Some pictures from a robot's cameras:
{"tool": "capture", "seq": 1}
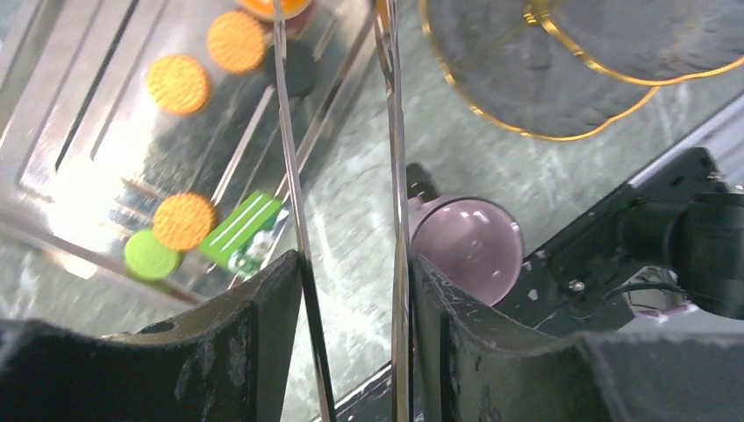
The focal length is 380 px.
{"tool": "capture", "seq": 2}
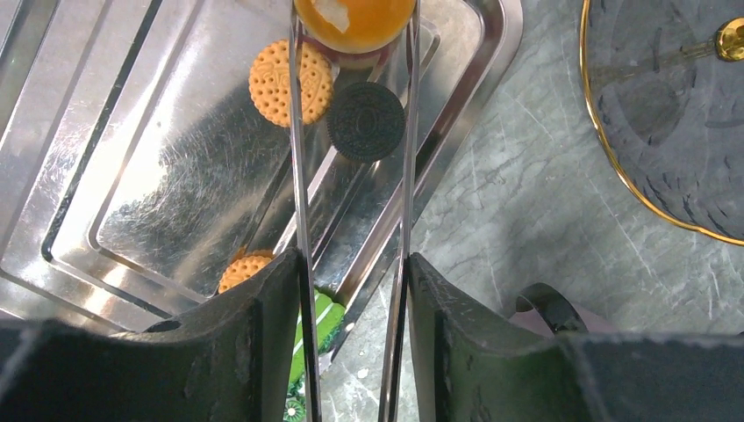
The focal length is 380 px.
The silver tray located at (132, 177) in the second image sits 23.2cm from the camera.
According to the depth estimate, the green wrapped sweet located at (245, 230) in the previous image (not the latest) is 30.9cm from the camera.
